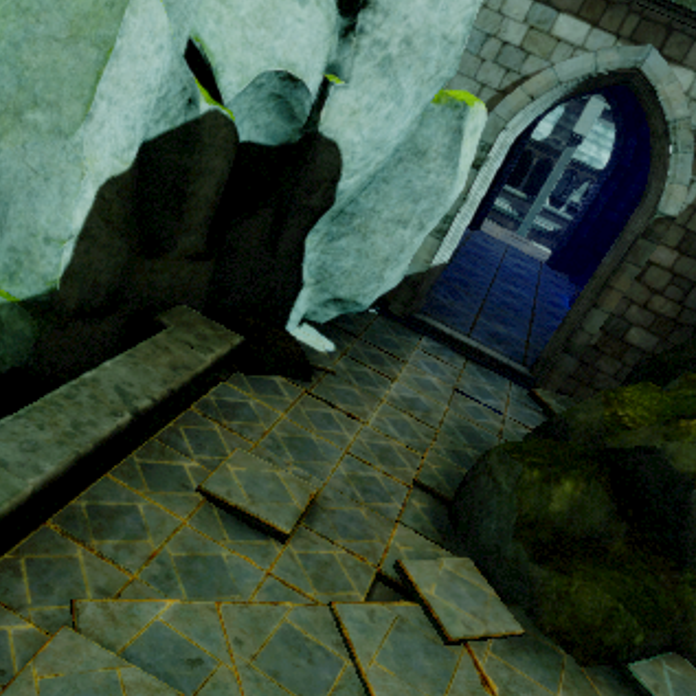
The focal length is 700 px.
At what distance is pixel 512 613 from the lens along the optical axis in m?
7.25

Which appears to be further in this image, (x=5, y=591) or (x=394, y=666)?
(x=394, y=666)

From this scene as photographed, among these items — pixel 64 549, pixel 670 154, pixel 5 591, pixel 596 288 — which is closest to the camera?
pixel 5 591

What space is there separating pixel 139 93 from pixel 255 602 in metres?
5.18

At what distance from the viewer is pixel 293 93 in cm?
895

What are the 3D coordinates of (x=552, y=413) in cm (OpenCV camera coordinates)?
(344, 123, 1262)

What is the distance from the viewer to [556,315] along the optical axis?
18.9 m

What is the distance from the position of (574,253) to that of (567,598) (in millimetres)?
17953

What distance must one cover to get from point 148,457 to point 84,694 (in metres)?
2.96

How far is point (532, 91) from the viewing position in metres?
12.5

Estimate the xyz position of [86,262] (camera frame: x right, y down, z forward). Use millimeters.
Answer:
(-2776, -873, 7300)

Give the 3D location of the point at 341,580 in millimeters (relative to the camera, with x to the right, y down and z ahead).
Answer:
(-80, 2312, 6713)

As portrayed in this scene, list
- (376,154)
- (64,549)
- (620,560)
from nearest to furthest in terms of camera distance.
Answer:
(64,549)
(620,560)
(376,154)

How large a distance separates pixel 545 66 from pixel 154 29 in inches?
288

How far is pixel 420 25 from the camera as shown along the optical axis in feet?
29.9

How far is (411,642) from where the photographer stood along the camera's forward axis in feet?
20.5

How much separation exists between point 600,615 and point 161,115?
7048mm

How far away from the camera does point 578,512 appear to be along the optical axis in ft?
26.3

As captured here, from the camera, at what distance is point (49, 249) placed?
7.01m

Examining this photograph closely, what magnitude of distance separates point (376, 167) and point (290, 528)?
5.47 m

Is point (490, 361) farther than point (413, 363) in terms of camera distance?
Yes

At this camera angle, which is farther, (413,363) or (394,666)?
(413,363)

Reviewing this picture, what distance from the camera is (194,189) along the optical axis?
8.24 metres
